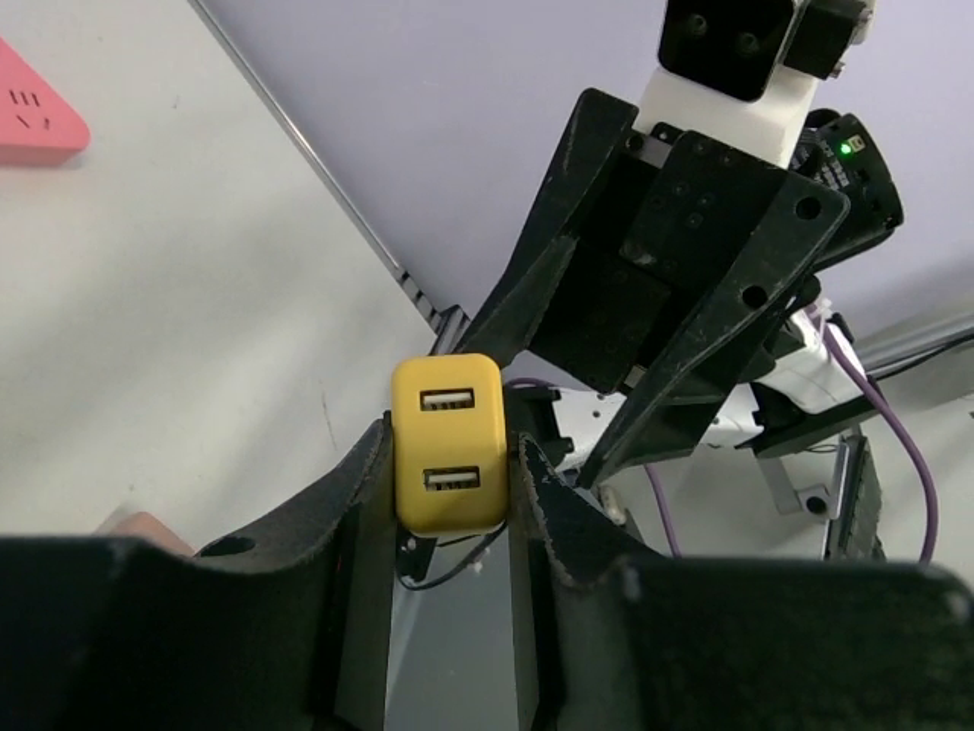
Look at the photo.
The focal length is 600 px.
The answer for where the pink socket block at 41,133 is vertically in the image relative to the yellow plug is up.
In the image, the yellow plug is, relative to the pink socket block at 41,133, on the right.
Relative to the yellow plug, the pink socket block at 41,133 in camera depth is farther.
